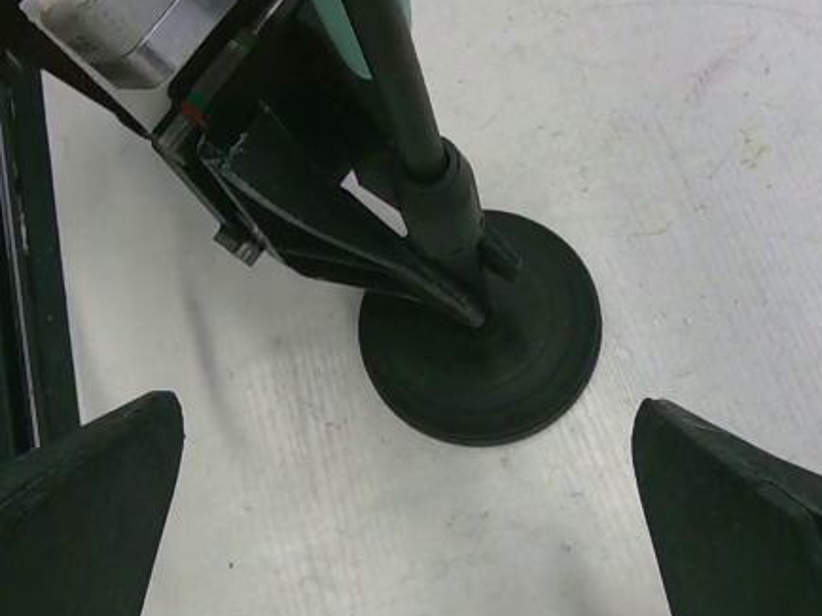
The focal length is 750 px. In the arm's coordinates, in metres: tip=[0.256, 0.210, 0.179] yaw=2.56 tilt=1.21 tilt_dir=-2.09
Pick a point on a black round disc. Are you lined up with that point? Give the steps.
Black round disc: at (489, 383)
Going straight down, the gripper lands at: (482, 506)
Gap right in the picture ≈ 0.005 m
Gap up in the picture ≈ 0.050 m
Picture right, in the arm's axes = (cos(yaw), sin(yaw)) = (cos(2.56), sin(2.56)) = (-0.836, 0.549)
Picture up, in the arm's axes = (-sin(yaw), cos(yaw)) = (-0.549, -0.836)
Move = gap right * picture right + gap up * picture up = 0.005 * (-0.836, 0.549) + 0.050 * (-0.549, -0.836) = (-0.032, -0.039) m
New position = tip + move = (0.256, 0.210) + (-0.032, -0.039) = (0.224, 0.171) m
Length of the move = sqrt((-0.032)^2 + (-0.039)^2) = 0.050 m
Lined up (within 0.02 m)? 0.050 >= 0.02, so no
